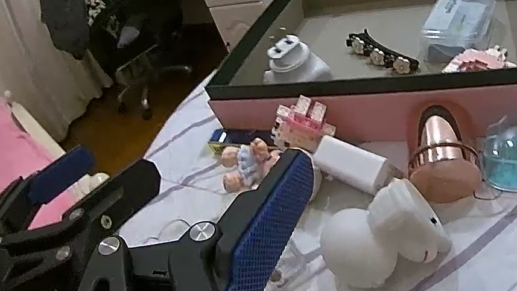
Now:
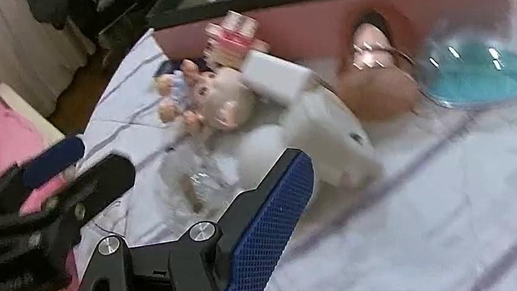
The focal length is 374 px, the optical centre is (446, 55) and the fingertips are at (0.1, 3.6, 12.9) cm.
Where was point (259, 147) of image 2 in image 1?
[344, 228]
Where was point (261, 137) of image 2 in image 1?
[345, 219]
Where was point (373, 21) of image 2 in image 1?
[439, 115]
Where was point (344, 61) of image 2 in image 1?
[413, 151]
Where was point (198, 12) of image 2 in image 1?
[263, 90]
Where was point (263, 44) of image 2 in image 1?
[331, 127]
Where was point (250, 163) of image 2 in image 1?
[333, 243]
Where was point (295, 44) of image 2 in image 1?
[362, 128]
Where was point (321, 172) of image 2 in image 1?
[405, 251]
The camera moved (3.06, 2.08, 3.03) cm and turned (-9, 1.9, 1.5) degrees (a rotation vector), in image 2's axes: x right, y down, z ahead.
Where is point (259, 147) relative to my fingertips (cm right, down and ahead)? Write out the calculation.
Match in image 1: (344, 228)
Lens distortion: too large to triangulate
Estimated depth: about 15.5 cm
Right of the camera: about -8.7 cm
Down from the camera: about 4.3 cm
Offset = (right, down, depth) - fingertips = (-8.7, 4.3, 15.5) - (0.1, 3.6, 12.9) = (-8.8, 0.7, 2.6) cm
Is that point where the fingertips would close? no
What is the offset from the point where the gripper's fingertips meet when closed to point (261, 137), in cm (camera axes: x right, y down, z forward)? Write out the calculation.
Match in image 1: (345, 219)
Lens distortion: too large to triangulate
Estimated depth: about 15.8 cm
Right of the camera: about -8.8 cm
Down from the camera: about 3.9 cm
Offset = (right, down, depth) - fingertips = (-8.8, 3.9, 15.8) - (0.1, 3.6, 12.9) = (-8.9, 0.3, 2.9) cm
Is that point where the fingertips would close? no
